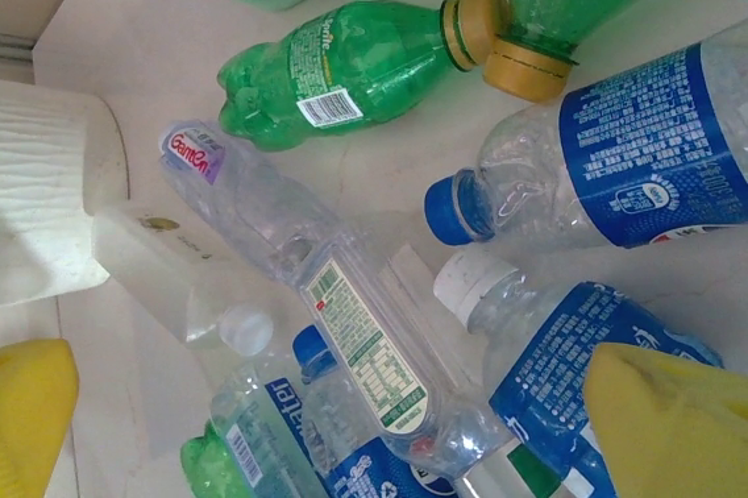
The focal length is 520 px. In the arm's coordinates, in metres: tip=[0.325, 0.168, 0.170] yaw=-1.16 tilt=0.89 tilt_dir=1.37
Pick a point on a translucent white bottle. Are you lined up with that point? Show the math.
Translucent white bottle: pixel (632, 162)
Going straight down, the gripper lands at: (576, 280)
Offset right in the picture ≈ 0.022 m
Offset up in the picture ≈ 0.040 m
Picture right, in the arm's axes = (cos(yaw), sin(yaw)) = (cos(-1.16), sin(-1.16)) = (0.399, -0.917)
Picture up, in the arm's axes = (-sin(yaw), cos(yaw)) = (0.917, 0.399)
Move = offset right · picture right + offset up · picture up = 0.022 · (0.399, -0.917) + 0.040 · (0.917, 0.399) = (0.045, -0.004) m
Target = tip + move = (0.325, 0.168) + (0.045, -0.004) = (0.370, 0.164) m
Length of the move = √(0.045² + (-0.004)²) = 0.045 m
Lined up (within 0.02 m)? 0.045 ≥ 0.02, so no
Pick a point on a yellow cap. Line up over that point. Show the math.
Yellow cap: pixel (518, 70)
Going straight down, the gripper lands at: (576, 280)
Offset right in the picture ≈ -0.018 m
Offset up in the picture ≈ 0.074 m
Picture right, in the arm's axes = (cos(yaw), sin(yaw)) = (cos(-1.16), sin(-1.16)) = (0.399, -0.917)
Picture up, in the arm's axes = (-sin(yaw), cos(yaw)) = (0.917, 0.399)
Move = offset right · picture right + offset up · picture up = -0.018 · (0.399, -0.917) + 0.074 · (0.917, 0.399) = (0.061, 0.046) m
Target = tip + move = (0.325, 0.168) + (0.061, 0.046) = (0.386, 0.214) m
Length of the move = √(0.061² + 0.046²) = 0.076 m
Lined up to begin with (within 0.02 m)? 0.076 ≥ 0.02, so no
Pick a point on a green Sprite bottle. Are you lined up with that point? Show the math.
Green Sprite bottle: pixel (360, 63)
Going straight down, the gripper lands at: (576, 280)
Offset right in the picture ≈ -0.086 m
Offset up in the picture ≈ 0.085 m
Picture right, in the arm's axes = (cos(yaw), sin(yaw)) = (cos(-1.16), sin(-1.16)) = (0.399, -0.917)
Picture up, in the arm's axes = (-sin(yaw), cos(yaw)) = (0.917, 0.399)
Move = offset right · picture right + offset up · picture up = -0.086 · (0.399, -0.917) + 0.085 · (0.917, 0.399) = (0.044, 0.113) m
Target = tip + move = (0.325, 0.168) + (0.044, 0.113) = (0.369, 0.281) m
Length of the move = √(0.044² + 0.113²) = 0.121 m
Lined up (within 0.02 m)? 0.121 ≥ 0.02, so no
